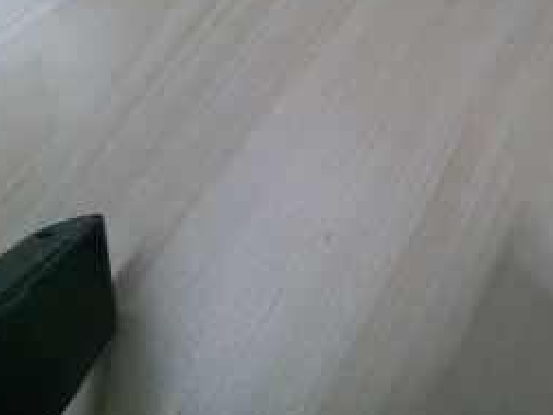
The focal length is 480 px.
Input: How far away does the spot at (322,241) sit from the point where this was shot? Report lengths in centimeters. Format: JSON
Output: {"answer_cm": 10.8}
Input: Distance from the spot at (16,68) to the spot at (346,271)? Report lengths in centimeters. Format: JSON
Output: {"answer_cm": 10.5}
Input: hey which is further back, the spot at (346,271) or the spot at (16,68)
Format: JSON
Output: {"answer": "spot at (16,68)"}
